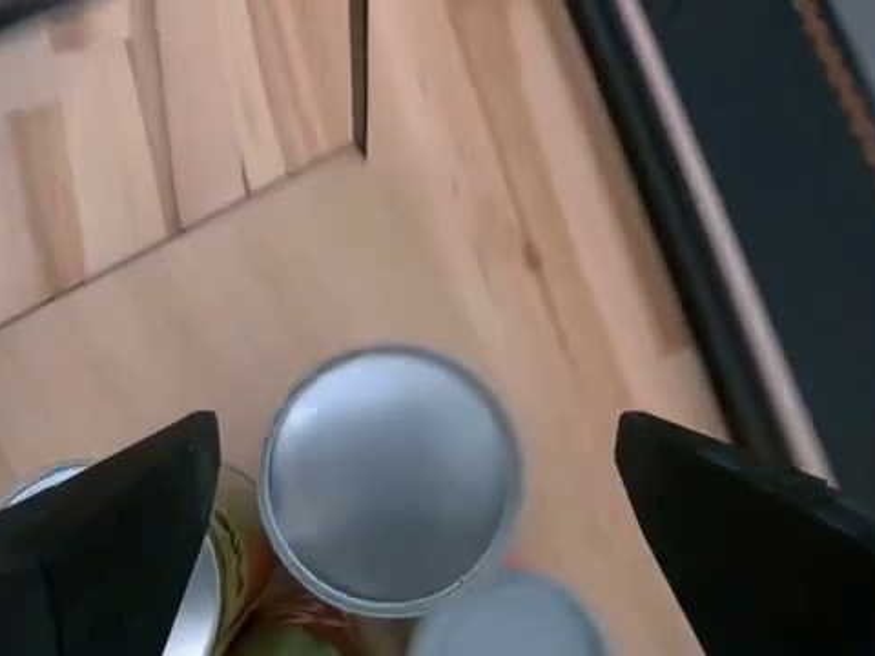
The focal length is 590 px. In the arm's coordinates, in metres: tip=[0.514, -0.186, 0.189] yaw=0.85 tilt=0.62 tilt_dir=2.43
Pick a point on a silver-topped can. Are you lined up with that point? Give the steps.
Silver-topped can: pixel (391, 478)
Spot straight below the gripper: (413, 451)
Offset right in the image: about -0.005 m
Offset up in the image: about -0.007 m
Image right, in the arm's axes = (cos(yaw), sin(yaw)) = (cos(0.85), sin(0.85)) = (0.660, 0.751)
Image up, in the arm's axes = (-sin(yaw), cos(yaw)) = (-0.751, 0.660)
Move = offset right * image right + offset up * image up = -0.005 * (0.660, 0.751) + (-0.007) * (-0.751, 0.660) = (0.002, -0.008) m
New position = tip + move = (0.514, -0.186) + (0.002, -0.008) = (0.516, -0.194) m
Length of the move = sqrt(0.002^2 + (-0.008)^2) = 0.008 m
Lined up (within 0.02 m)? 0.008 < 0.02, so yes
